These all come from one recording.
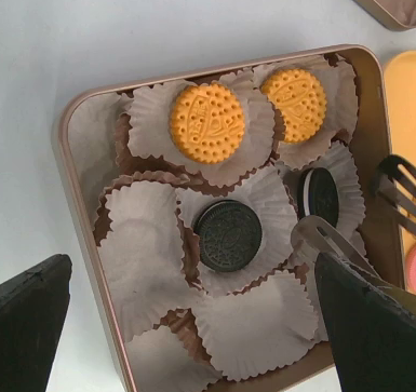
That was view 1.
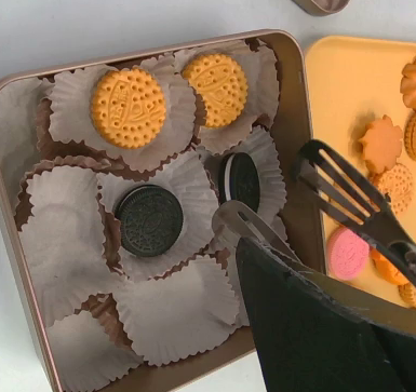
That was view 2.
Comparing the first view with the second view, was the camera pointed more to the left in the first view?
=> yes
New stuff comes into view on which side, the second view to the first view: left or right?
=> left
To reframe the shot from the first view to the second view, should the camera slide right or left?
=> right
